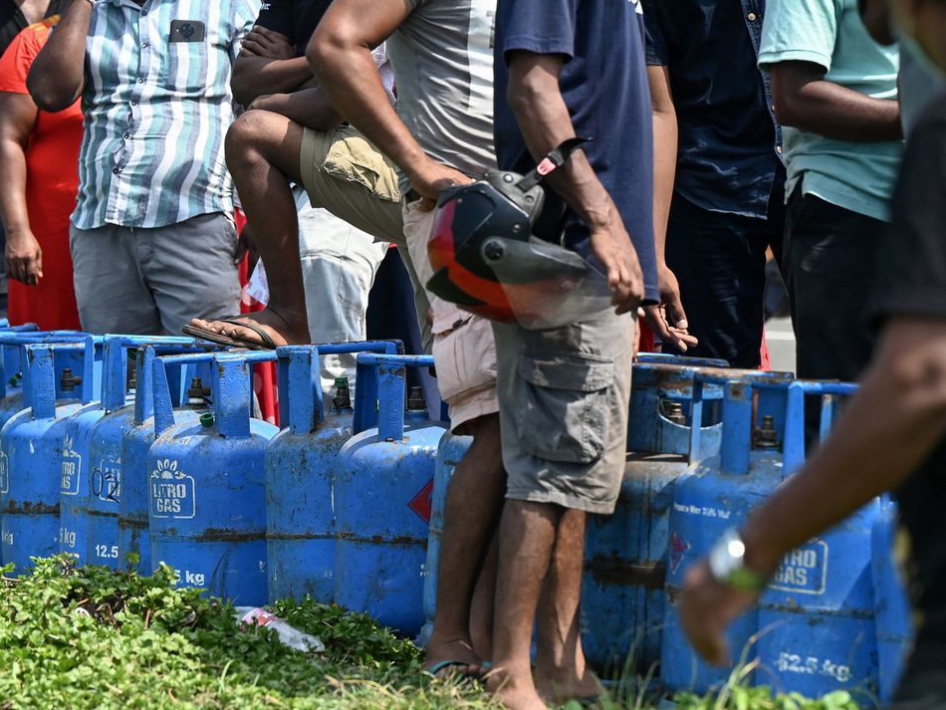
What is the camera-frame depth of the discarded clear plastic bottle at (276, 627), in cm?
1073.4
